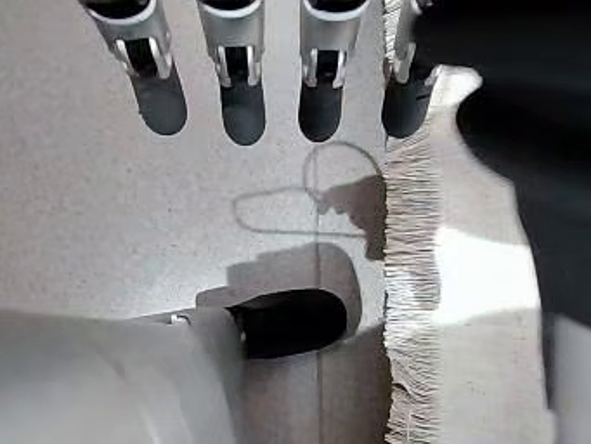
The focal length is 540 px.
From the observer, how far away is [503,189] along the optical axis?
0.328m

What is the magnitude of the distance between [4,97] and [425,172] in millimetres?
491

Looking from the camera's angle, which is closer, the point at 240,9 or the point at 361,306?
the point at 240,9

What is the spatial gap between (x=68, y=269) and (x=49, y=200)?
81 millimetres

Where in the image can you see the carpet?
[487,417]

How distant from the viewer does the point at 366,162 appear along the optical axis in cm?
59.2

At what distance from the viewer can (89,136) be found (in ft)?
1.961

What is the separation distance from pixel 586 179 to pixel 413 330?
302mm

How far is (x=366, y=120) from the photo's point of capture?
59.5cm

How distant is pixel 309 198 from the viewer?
585 millimetres

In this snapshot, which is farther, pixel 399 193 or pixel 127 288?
pixel 127 288

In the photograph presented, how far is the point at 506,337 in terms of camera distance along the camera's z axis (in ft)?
1.032

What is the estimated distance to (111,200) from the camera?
0.585m

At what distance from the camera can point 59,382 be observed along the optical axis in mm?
144

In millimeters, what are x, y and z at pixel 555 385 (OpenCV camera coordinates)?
(43, 28, 93)

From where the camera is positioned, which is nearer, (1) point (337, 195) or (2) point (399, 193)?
(2) point (399, 193)

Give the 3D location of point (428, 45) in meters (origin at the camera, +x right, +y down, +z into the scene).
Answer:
(0.016, -0.021, 0.071)
